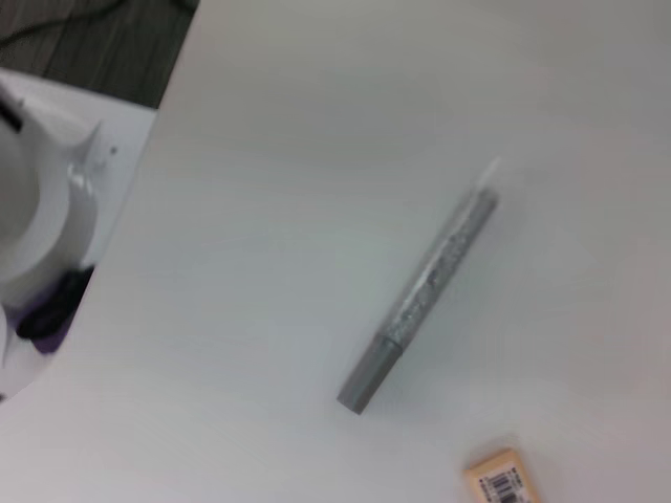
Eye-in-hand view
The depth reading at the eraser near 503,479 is 0.259 m.
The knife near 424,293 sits 0.270 m from the camera.
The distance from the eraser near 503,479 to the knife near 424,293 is 0.081 m.
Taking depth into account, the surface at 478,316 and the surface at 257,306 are 0.097 m apart.
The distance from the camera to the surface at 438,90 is 0.305 m.
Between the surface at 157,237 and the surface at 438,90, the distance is 0.148 m.
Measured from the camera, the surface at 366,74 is 0.305 m away.
